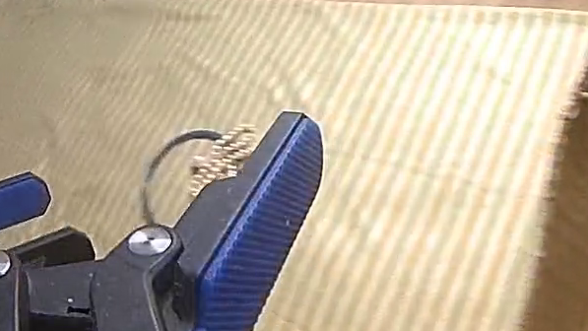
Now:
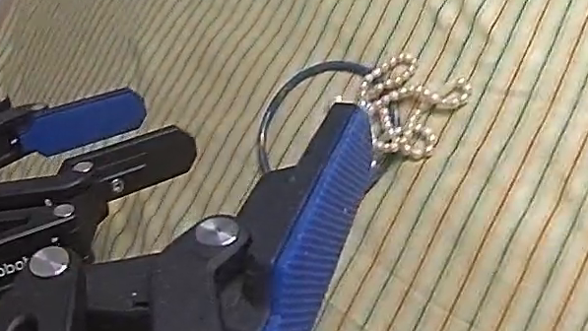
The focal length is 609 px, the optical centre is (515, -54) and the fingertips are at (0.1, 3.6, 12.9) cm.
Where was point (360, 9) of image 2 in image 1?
[217, 90]
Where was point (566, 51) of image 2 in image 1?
[361, 119]
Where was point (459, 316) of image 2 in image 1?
[280, 315]
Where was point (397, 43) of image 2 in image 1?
[242, 116]
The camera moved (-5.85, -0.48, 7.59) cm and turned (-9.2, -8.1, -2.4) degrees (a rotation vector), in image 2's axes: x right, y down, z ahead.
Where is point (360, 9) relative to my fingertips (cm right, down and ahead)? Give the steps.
Same point in image 1: (217, 90)
Lens distortion: too large to triangulate
Depth by eye: about 27.6 cm
Right of the camera: about -7.2 cm
Down from the camera: about 2.9 cm
From the fingertips = (right, down, depth) - fingertips = (-7.2, 2.9, 27.6) - (0.1, 3.6, 12.9) = (-7.3, -0.7, 14.7) cm
Between the fingers? no
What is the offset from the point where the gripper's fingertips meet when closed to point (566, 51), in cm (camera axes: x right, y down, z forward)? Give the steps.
Same point in image 1: (361, 119)
Lens distortion: too large to triangulate
Depth by eye: about 23.7 cm
Right of the camera = (x - centre x) * depth / focal length = (566 - 515) * 23.7 / 609 = 2.0 cm
Down from the camera = (y - centre y) * depth / focal length = (51 - (-54)) * 23.7 / 609 = 4.1 cm
From the fingertips = (right, down, depth) - fingertips = (2.0, 4.1, 23.7) - (0.1, 3.6, 12.9) = (1.9, 0.5, 10.8) cm
Between the fingers? no
